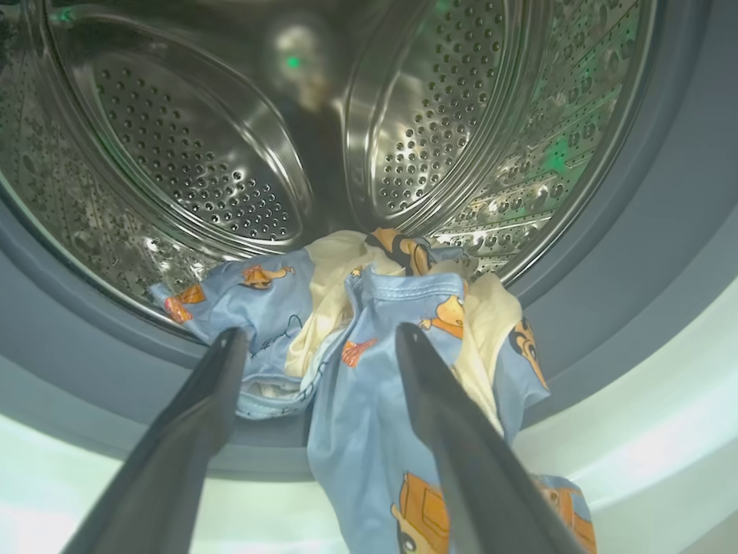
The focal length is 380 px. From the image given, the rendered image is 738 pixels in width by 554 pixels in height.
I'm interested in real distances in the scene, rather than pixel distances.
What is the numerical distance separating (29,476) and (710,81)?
307 mm

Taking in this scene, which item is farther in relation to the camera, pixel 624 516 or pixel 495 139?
pixel 495 139

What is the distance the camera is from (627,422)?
0.196m

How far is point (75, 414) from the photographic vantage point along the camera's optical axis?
141 mm

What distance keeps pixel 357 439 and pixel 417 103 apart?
13.85 inches

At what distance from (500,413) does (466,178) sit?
0.342 m

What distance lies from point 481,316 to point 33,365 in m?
0.191

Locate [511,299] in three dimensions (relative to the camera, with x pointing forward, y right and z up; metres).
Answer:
(0.190, 0.068, -0.011)

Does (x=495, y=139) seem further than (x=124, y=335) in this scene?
Yes

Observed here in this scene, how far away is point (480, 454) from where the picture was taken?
0.212ft

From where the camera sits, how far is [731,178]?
135 mm

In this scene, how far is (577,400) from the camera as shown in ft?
0.563

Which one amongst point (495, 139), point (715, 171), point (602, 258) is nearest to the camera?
point (715, 171)

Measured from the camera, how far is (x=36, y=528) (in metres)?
0.163

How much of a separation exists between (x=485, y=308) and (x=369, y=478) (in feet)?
0.310

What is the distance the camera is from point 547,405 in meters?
0.176

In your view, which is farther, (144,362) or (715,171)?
(144,362)

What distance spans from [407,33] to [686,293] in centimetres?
32.8

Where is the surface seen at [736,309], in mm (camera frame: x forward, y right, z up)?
(162, 148, -13)

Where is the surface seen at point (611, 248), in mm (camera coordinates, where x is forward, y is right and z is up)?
(182, 110, 13)

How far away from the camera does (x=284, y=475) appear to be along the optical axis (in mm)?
178

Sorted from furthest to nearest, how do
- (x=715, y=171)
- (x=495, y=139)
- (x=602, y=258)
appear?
(x=495, y=139) → (x=602, y=258) → (x=715, y=171)

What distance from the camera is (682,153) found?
149mm
